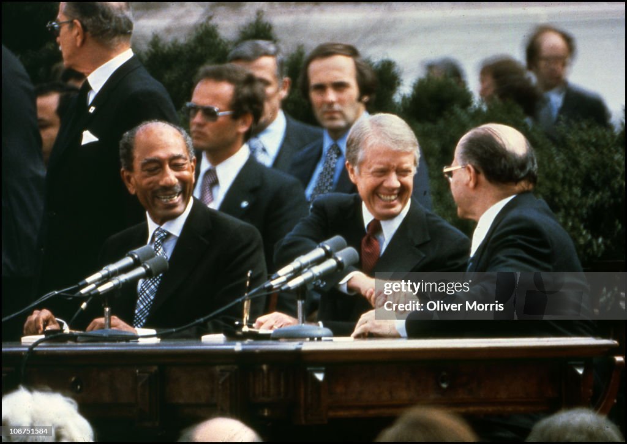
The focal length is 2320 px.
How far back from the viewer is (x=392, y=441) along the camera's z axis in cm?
465

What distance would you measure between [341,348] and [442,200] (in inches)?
128

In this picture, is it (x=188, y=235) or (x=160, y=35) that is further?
(x=160, y=35)

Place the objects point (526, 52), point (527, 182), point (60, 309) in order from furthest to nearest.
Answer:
1. point (526, 52)
2. point (60, 309)
3. point (527, 182)

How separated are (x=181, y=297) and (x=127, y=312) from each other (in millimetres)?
228

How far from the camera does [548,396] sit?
701 cm

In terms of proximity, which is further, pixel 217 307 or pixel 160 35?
pixel 160 35

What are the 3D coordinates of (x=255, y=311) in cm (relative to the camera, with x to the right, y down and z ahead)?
(-23, 35, 916)

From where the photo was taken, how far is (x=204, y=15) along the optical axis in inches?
471

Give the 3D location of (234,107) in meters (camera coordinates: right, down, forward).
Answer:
(-0.37, -0.54, 10.95)

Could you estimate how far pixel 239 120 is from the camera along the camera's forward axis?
1095 centimetres

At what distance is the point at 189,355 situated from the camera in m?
6.98

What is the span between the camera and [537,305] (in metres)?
7.79

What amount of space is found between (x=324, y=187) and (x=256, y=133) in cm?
90

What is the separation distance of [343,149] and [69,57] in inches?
52.5

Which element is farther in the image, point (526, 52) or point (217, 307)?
point (526, 52)

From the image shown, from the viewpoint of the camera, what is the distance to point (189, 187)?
973cm

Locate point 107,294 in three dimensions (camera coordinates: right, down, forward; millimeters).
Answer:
(-713, 250, 8023)

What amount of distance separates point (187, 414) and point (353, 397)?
52cm

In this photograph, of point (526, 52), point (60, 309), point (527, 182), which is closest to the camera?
point (527, 182)

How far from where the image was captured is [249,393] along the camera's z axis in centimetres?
689

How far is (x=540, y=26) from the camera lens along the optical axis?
11.3m

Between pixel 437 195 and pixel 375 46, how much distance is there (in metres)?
1.80
